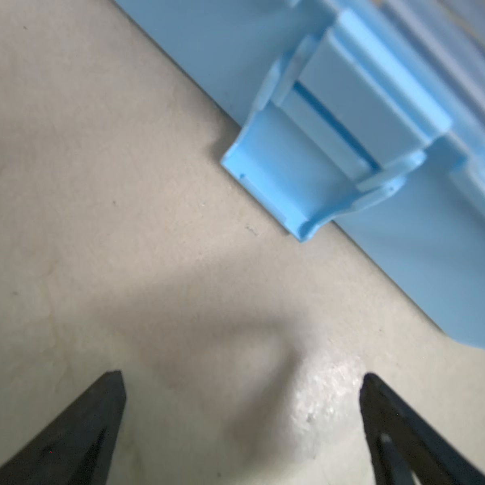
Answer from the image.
| the blue latch at (325, 154) sideways correction (millimeters) | 28 to the right |
| remaining gripper advance to the blue latch at (325, 154) (millimeters) | 27 |
| Gripper-view vertical move to the blue latch at (325, 154) | up |
